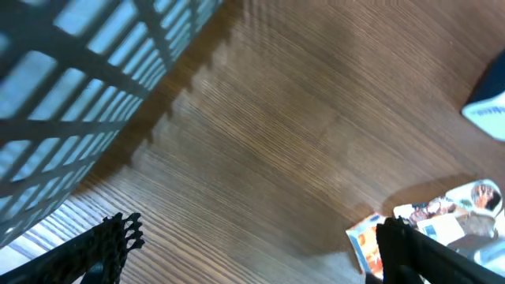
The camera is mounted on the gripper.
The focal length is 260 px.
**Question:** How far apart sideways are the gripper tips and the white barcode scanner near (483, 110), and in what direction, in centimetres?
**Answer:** 29.8 centimetres to the right.

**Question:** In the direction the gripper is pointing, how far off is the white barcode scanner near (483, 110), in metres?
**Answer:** 0.242 metres.

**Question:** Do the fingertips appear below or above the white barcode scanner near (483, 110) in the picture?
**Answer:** Below.

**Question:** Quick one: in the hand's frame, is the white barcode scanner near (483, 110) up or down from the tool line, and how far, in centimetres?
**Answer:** 3.5 centimetres down.

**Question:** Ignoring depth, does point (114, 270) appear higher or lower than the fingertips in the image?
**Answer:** Lower.

